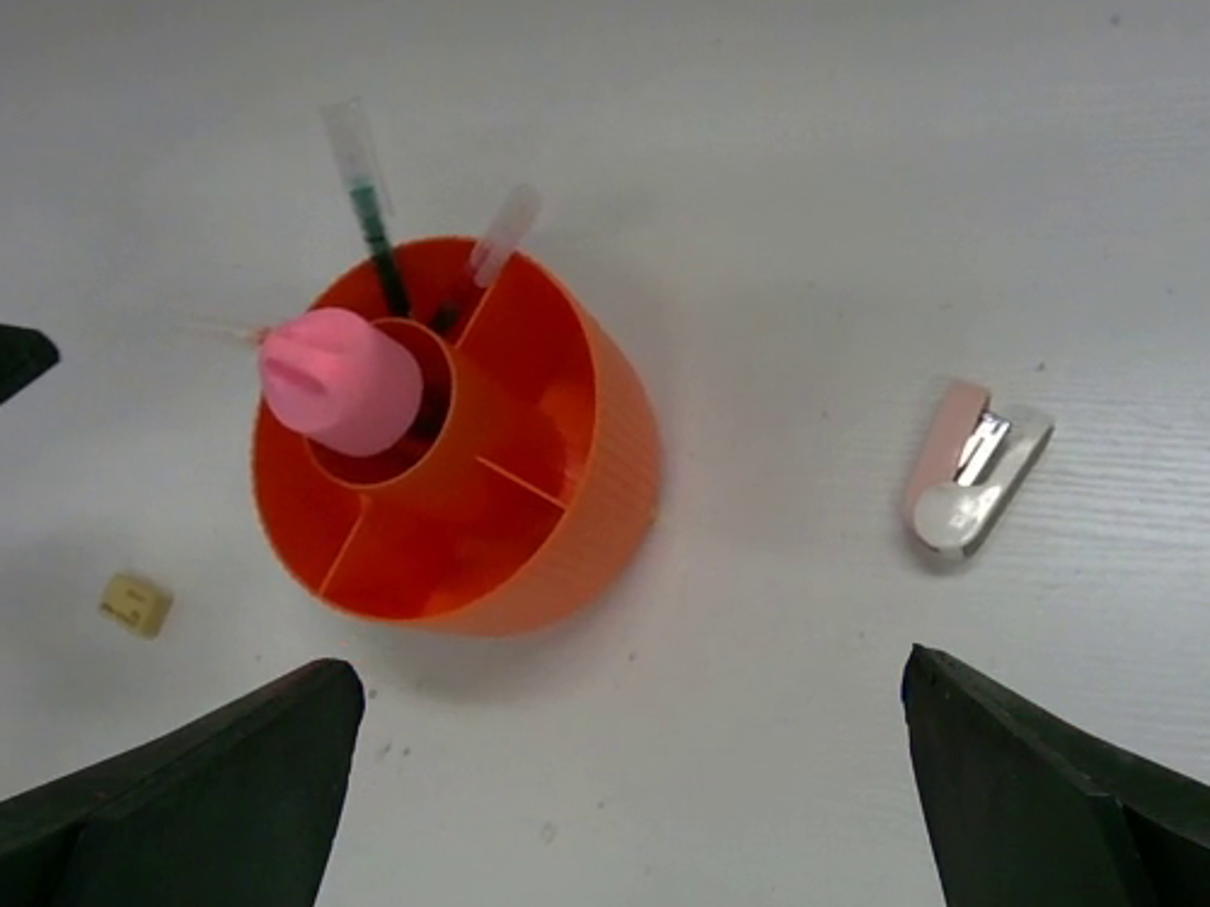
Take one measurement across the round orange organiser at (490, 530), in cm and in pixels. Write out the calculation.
Actual span ~ 15.9 cm
Opposite edges: (252, 461), (657, 435)
Span in the image = sqrt((657 - 252)**2 + (461 - 435)**2) = 406 px
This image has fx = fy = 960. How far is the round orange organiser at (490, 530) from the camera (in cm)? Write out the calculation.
Depth = focal length * actual span / span in the image = 960 * 15.9 / 406 = 37.6 cm
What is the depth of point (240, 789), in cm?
10.8
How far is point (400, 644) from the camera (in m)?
0.44
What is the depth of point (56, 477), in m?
0.53
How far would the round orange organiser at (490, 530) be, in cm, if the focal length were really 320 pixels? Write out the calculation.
Depth = focal length * actual span / span in the image = 320 * 15.9 / 406 = 12.5 cm
